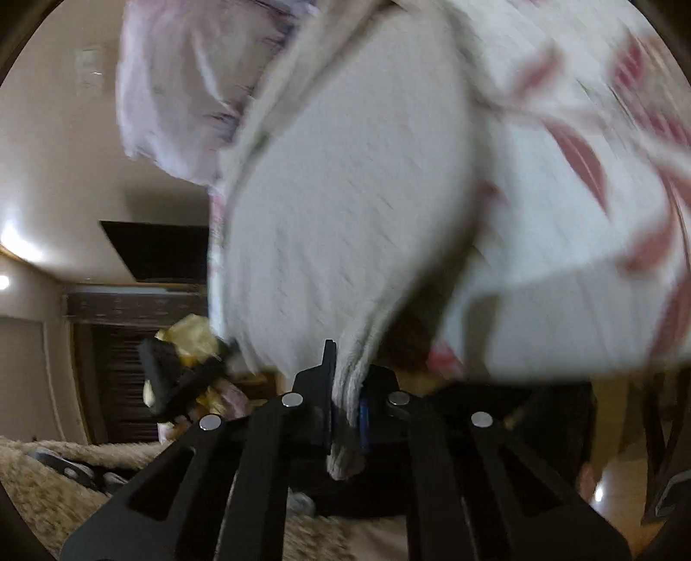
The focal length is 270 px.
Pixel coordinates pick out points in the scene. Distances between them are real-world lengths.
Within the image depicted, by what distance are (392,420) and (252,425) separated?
4.3 cm

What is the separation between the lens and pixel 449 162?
0.093 metres

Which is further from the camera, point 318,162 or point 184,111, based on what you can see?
point 184,111

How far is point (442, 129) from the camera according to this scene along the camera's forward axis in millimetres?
93

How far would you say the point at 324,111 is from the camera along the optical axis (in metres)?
0.160

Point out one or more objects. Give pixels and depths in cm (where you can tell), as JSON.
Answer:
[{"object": "shaggy rug", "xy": [51, 483]}, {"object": "sweater", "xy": [347, 195], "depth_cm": 14.3}]

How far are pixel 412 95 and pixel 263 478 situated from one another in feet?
0.510

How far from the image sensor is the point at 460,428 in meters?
0.069

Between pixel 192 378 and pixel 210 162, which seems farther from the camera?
pixel 210 162

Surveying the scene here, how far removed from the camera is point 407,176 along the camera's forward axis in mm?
111

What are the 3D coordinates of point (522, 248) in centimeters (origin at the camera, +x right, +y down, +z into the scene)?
(6.4, -1.3, 8.1)

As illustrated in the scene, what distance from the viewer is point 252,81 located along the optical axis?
0.349 meters

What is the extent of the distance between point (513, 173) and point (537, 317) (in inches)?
2.13

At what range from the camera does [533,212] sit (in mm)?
75

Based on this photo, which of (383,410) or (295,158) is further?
(295,158)

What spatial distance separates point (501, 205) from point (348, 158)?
0.090 metres

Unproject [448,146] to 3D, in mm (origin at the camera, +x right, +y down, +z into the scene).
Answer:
(41, -56, 92)

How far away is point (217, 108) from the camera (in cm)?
38.0
